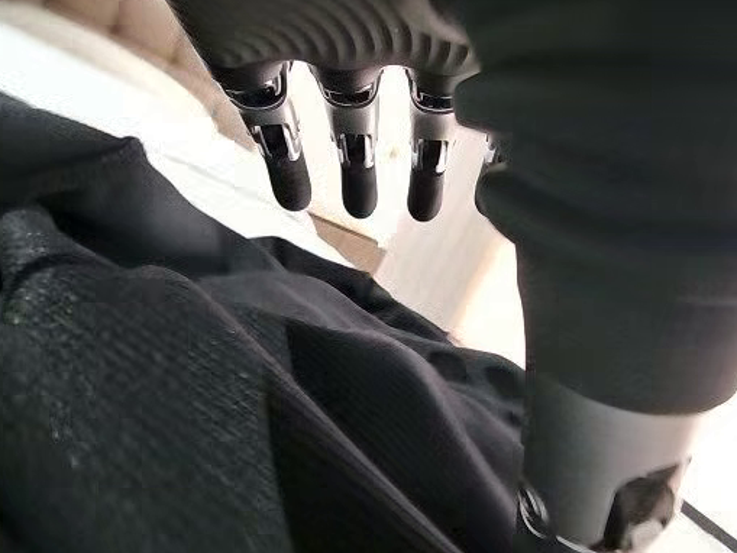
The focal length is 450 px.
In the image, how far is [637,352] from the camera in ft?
0.20

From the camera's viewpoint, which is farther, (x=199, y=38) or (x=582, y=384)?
(x=199, y=38)

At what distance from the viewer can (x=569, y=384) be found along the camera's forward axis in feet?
0.22

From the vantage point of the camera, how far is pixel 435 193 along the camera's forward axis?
0.20 meters

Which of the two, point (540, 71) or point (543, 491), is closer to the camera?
point (540, 71)

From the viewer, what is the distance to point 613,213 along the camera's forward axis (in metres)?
0.05

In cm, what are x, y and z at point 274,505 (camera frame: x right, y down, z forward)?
(-1.4, 3.3, 6.4)

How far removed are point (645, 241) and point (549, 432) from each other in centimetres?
3.7

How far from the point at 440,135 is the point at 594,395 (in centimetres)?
12.4

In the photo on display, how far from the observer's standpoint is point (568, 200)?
0.06m

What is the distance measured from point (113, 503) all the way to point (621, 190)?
0.241ft

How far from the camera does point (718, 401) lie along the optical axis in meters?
0.06

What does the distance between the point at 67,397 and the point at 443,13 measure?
0.07 m

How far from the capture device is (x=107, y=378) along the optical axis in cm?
6.7

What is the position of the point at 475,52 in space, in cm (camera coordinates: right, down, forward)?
(1.4, -3.0, 6.2)

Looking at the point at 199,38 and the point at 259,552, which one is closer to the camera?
the point at 259,552

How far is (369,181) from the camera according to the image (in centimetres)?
20.1

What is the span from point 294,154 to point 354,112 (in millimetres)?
27

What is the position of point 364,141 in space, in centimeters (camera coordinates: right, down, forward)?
(-0.1, -5.2, 17.9)

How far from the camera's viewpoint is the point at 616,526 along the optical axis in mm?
73
